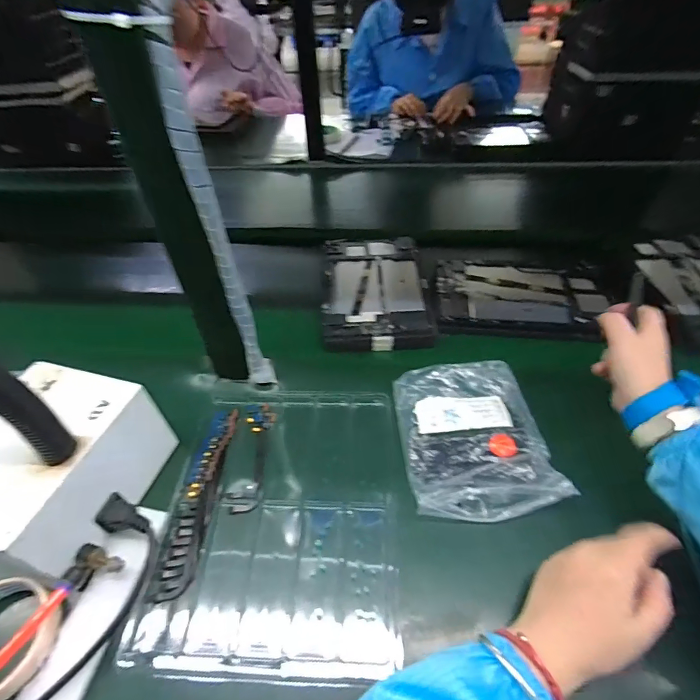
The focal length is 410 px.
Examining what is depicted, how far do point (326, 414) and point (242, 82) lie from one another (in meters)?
1.176

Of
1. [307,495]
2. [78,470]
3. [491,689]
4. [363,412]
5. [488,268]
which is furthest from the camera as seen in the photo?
[488,268]

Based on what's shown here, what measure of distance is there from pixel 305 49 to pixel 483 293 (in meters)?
0.626

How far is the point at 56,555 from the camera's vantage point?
0.332 m

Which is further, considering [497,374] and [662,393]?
[497,374]

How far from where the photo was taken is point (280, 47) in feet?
3.983

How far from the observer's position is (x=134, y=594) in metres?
0.347

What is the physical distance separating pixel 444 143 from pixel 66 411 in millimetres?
982

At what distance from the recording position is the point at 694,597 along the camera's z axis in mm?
329

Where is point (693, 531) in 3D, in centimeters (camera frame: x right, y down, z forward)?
(26.6, 14.1, 31.7)

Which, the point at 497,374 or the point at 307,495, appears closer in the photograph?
the point at 307,495

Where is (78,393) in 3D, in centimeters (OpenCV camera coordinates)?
(-25.3, 4.1, 38.0)

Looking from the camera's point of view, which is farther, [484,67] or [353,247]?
[484,67]

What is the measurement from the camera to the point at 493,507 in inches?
15.28

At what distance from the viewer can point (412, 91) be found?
1.187 metres

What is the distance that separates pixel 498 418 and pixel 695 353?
0.297m

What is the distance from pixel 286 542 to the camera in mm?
378

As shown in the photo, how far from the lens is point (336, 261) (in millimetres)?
660

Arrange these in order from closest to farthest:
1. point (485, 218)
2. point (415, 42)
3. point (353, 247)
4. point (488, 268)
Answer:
point (488, 268)
point (353, 247)
point (415, 42)
point (485, 218)

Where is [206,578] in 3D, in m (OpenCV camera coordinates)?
(-0.126, 0.201, 0.359)

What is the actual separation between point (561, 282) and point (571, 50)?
63.5cm

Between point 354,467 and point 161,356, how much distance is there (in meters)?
0.344

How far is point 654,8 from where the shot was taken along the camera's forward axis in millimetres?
742
